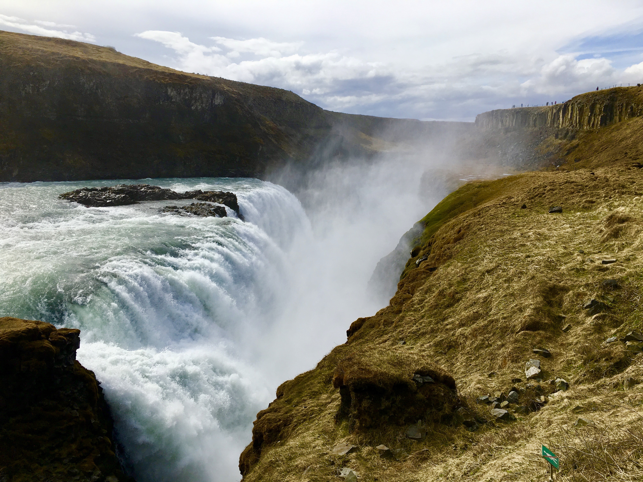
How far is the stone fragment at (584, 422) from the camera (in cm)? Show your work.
Edge pixels: (573, 424), (594, 422)
True size ≈ 35.5 cm
Size in the image = √((594 − 573)² + (424 − 422)²) = 21 px
Focal length ≈ 540 px
Depth = focal length × true size / size in the image = 540 × 35.5 / 21 = 912.9 cm
